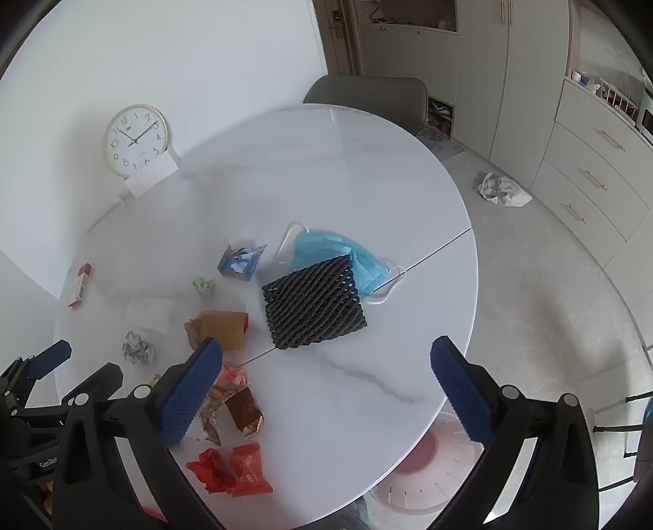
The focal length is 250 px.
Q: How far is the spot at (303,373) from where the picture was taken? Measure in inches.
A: 11.5
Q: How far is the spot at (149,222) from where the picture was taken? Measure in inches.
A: 21.4
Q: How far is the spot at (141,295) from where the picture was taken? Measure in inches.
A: 16.2
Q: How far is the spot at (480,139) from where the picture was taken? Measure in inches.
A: 55.7
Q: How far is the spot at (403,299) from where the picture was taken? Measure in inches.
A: 12.7
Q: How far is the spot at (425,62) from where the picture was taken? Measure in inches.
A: 53.1
